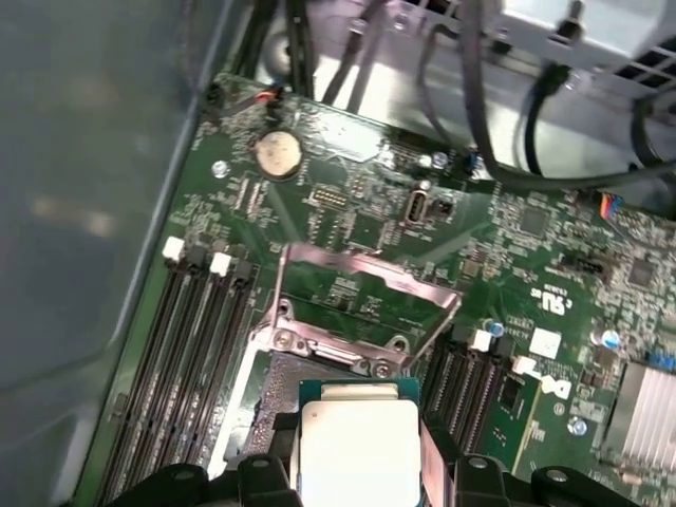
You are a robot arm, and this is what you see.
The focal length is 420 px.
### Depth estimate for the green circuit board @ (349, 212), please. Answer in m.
0.193 metres

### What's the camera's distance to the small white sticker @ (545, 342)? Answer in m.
0.196 metres

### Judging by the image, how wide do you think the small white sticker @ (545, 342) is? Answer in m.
0.014 metres

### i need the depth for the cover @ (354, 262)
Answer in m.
0.193 metres

